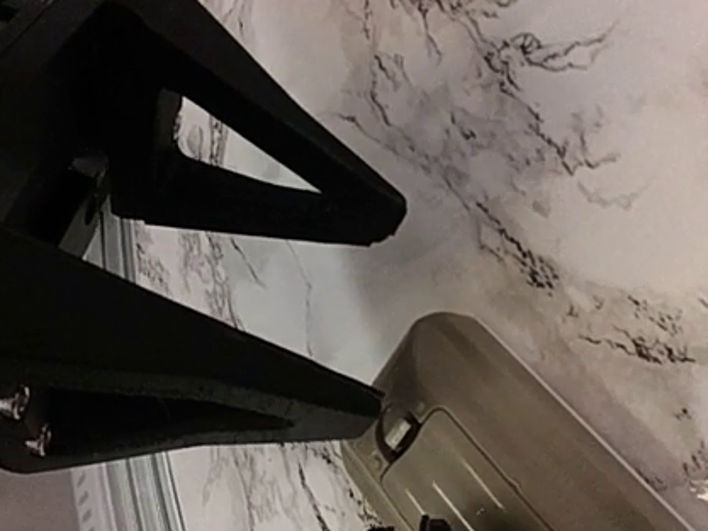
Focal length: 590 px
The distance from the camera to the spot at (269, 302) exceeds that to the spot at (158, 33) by 93mm.
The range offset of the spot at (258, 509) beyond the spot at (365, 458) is 58mm.
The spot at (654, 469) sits 99mm from the camera.
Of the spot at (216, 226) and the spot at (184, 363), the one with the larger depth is the spot at (216, 226).
